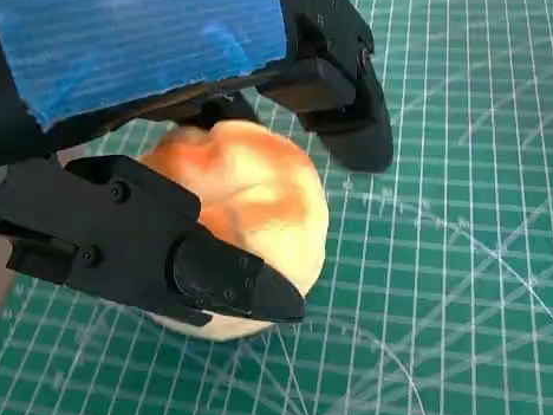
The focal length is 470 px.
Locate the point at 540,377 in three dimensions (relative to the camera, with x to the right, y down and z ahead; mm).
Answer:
(86, 55, 147)

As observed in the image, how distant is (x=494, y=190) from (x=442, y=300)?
2.11 inches

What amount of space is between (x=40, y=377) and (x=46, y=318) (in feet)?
0.074

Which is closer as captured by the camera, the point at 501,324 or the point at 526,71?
the point at 501,324

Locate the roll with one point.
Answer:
[246, 206]

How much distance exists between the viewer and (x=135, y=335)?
0.579 feet

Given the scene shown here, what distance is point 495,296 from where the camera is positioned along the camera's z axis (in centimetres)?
16.3

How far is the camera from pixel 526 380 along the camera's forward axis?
147 mm

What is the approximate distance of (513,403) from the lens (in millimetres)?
144

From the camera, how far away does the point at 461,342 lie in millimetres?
156

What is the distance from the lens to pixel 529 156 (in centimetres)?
19.1

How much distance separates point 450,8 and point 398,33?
0.114 ft

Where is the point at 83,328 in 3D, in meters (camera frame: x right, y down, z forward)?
(-0.074, 0.046, 0.181)

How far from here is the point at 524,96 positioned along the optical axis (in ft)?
0.684

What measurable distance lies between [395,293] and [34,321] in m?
0.140

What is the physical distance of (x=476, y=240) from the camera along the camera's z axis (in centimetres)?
17.5
